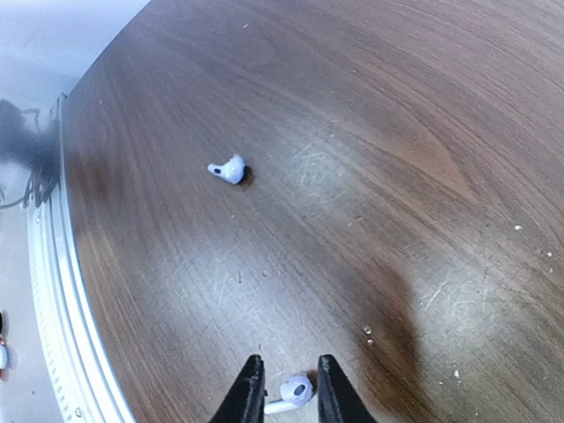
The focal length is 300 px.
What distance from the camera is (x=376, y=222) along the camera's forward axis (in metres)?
0.148

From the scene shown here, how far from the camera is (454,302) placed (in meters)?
0.120

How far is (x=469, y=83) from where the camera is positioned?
0.147 meters

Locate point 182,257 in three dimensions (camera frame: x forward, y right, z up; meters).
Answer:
(0.194, -0.070, -0.033)

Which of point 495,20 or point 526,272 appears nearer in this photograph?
point 526,272

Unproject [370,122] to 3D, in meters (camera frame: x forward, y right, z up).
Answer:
(0.167, 0.050, 0.052)

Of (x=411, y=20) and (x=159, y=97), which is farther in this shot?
(x=159, y=97)

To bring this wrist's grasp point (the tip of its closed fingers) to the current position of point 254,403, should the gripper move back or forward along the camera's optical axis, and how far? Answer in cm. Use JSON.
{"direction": "back", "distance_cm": 2.2}

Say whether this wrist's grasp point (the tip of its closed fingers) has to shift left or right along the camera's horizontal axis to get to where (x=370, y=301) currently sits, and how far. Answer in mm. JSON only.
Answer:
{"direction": "right", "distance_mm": 39}

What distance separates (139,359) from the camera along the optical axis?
0.603 feet

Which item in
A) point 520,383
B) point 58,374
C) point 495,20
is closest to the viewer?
point 520,383

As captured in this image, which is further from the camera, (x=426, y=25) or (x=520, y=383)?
(x=426, y=25)

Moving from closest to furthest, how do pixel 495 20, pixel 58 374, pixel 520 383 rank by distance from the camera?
pixel 520 383 < pixel 495 20 < pixel 58 374

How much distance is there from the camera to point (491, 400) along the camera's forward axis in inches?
3.76

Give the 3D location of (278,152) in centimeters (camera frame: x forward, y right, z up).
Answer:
(18.8, -0.5, 3.6)

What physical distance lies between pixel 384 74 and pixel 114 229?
0.827 ft

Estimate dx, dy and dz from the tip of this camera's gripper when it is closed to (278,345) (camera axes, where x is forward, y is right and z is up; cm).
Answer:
(5.6, -0.6, -1.7)

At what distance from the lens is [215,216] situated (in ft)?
0.631

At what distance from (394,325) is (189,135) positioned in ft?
0.665

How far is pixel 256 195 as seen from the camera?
7.25 inches

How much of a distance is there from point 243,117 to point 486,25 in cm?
19.4

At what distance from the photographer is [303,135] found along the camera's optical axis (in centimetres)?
18.4

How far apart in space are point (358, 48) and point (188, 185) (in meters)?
0.159

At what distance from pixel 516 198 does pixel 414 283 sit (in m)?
0.069

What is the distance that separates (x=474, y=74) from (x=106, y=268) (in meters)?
0.318

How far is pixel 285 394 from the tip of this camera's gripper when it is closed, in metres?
0.057

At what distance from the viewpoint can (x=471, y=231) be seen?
0.126 metres
